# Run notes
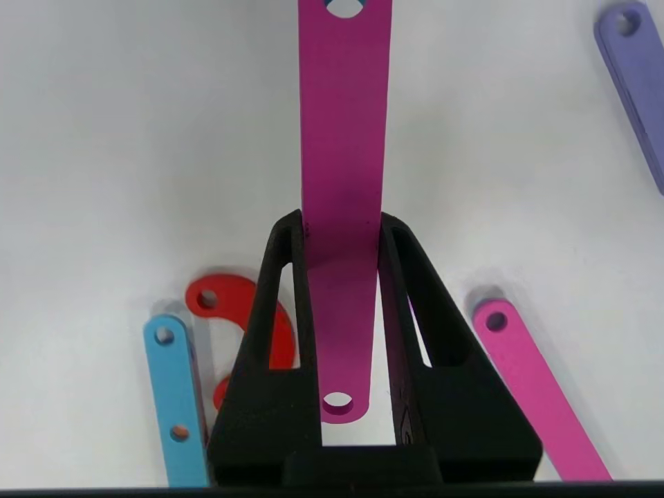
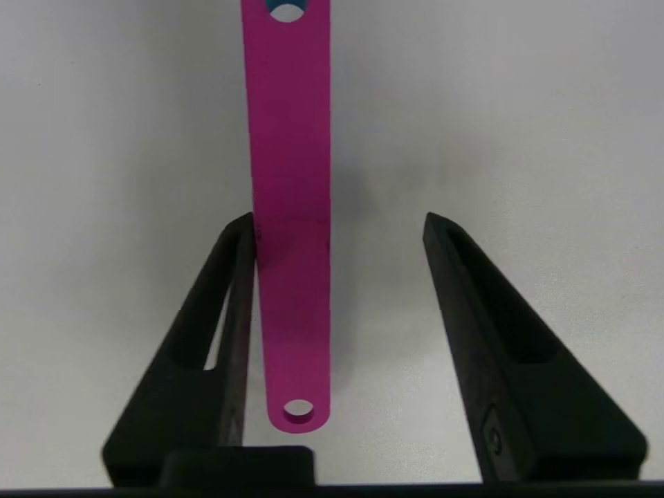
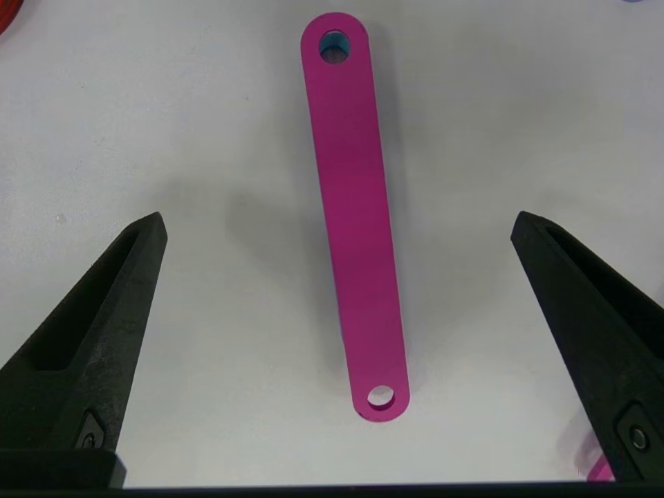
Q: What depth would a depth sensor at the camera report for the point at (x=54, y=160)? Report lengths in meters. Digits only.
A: 0.136
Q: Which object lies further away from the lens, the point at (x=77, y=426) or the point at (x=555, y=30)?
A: point at (x=555, y=30)
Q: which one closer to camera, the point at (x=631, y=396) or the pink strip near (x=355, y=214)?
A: point at (x=631, y=396)
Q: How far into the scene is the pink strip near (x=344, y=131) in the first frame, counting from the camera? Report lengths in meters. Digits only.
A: 0.111
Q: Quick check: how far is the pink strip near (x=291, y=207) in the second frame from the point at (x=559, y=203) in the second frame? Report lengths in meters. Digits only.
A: 0.087
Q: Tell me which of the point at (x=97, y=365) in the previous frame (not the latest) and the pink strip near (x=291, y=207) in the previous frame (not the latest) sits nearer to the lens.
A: pink strip near (x=291, y=207) in the previous frame (not the latest)
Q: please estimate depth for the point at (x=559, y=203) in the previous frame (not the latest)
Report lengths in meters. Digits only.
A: 0.143
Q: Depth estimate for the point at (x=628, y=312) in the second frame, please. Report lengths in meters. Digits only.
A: 0.151
